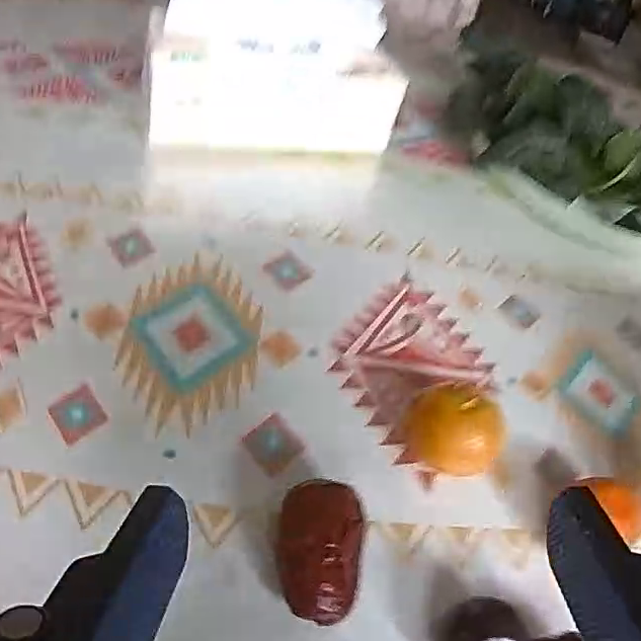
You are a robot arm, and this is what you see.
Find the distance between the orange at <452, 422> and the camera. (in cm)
21.2 centimeters.
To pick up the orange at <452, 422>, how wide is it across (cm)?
3.7 centimeters.
